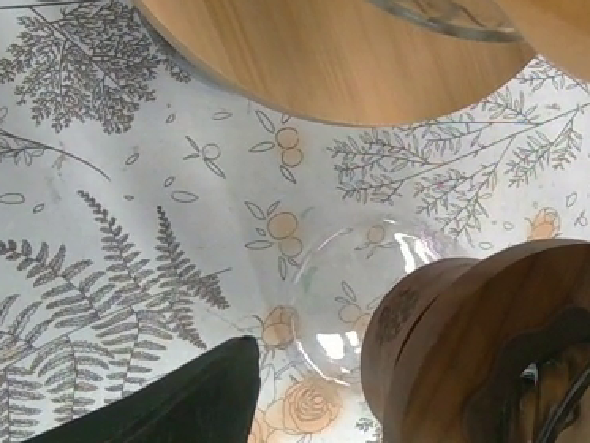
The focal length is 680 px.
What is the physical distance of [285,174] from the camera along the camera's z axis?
0.296m

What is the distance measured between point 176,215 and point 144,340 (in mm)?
52

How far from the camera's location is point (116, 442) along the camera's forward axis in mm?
92

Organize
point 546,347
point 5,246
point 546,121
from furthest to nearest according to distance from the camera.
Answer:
point 546,121 → point 5,246 → point 546,347

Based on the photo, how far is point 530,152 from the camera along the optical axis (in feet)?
1.060

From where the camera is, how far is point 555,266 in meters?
0.157

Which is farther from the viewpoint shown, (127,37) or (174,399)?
(127,37)

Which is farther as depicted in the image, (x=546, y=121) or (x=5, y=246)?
(x=546, y=121)

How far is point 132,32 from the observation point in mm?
277

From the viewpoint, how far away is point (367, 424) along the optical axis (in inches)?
12.44

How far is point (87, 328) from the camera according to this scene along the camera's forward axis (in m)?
0.284

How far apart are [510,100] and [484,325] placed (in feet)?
0.623

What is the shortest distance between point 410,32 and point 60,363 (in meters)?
0.198

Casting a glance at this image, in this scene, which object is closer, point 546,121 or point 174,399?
point 174,399

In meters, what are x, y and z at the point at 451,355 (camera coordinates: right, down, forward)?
(0.037, 0.032, 0.158)

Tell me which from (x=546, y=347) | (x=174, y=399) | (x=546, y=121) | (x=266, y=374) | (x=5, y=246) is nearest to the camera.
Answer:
(x=174, y=399)

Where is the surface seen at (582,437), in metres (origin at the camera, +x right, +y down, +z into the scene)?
(0.050, 0.038, 0.110)

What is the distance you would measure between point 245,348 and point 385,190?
0.567ft

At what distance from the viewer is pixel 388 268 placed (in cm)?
31.1

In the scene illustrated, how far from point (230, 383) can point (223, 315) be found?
0.541ft

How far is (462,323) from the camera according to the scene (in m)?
0.158

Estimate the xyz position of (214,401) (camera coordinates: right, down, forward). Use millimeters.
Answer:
(-14, 32, 124)

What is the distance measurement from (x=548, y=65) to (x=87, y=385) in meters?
0.250
